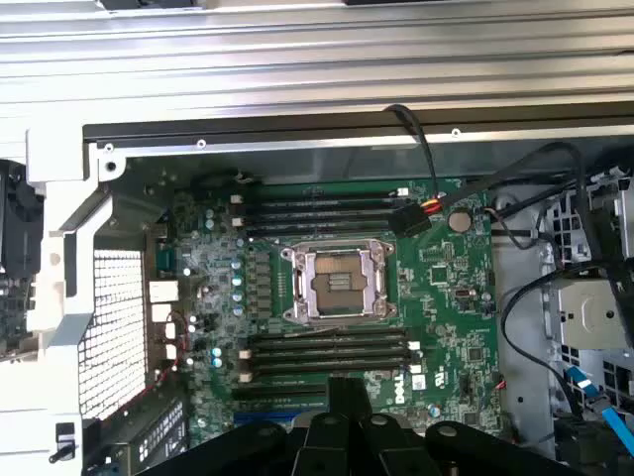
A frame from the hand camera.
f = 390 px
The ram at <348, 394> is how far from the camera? 13.3 cm
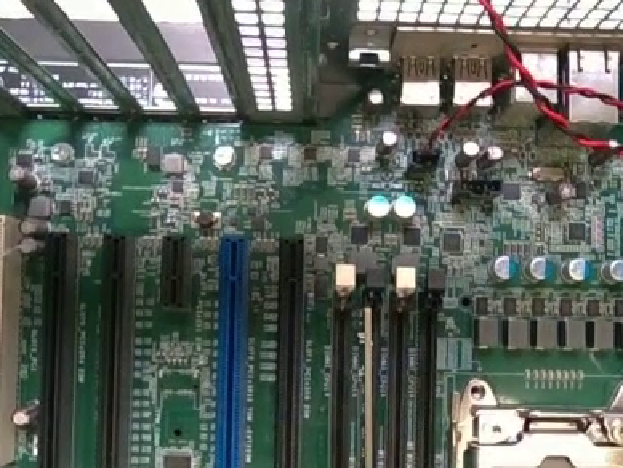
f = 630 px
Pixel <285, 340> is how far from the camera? 21.8 cm
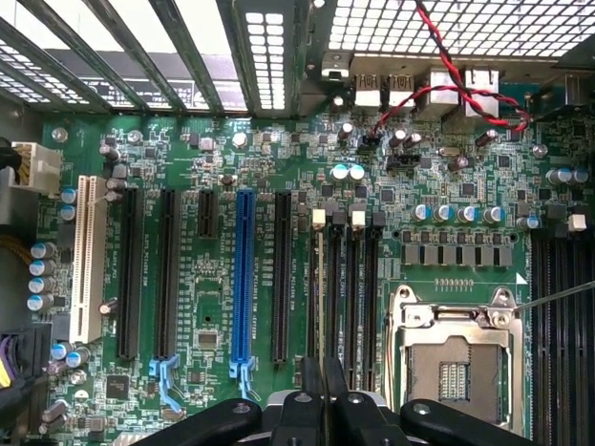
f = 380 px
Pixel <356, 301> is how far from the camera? 20.5 cm
